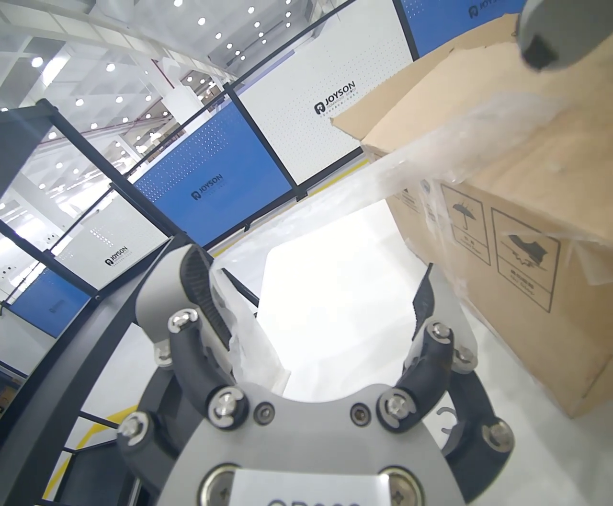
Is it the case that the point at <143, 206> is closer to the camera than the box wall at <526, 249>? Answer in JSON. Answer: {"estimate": false}
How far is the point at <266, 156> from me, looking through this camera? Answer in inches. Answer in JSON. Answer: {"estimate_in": 86.5}
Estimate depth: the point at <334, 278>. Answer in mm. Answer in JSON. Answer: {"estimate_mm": 362}
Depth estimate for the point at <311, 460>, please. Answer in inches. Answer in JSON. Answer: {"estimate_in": 2.1}
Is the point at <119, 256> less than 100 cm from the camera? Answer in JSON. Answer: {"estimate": false}
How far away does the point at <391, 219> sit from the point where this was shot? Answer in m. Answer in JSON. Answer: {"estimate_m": 0.385}
